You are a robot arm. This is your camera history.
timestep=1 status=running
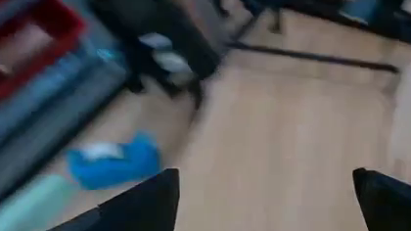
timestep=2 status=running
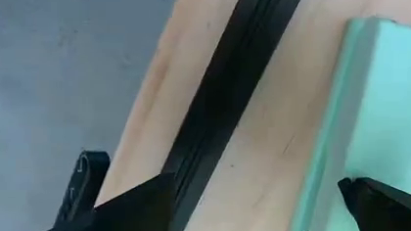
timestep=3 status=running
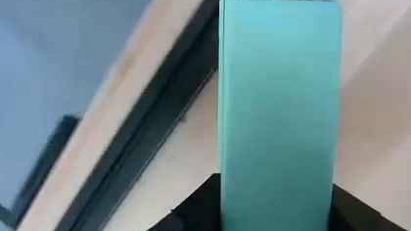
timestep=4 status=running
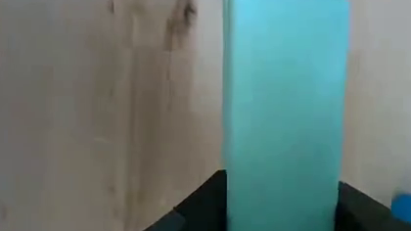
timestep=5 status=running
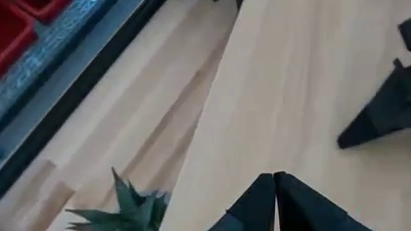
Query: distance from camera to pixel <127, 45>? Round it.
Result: 57 cm
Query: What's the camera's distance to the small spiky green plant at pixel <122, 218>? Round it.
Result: 43 cm
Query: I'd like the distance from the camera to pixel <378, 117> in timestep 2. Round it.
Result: 9 cm
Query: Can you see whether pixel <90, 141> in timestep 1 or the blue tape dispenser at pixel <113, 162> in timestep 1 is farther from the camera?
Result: pixel <90, 141> in timestep 1
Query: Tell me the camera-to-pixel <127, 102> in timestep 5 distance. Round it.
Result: 52 cm
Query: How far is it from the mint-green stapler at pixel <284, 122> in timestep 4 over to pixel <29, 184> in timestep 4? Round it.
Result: 19 cm
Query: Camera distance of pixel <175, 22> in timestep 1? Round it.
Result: 40 cm
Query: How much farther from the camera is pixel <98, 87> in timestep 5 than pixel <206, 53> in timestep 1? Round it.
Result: 14 cm
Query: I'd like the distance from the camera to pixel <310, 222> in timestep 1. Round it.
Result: 40 cm
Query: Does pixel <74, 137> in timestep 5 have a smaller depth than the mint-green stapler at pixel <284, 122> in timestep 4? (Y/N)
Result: N
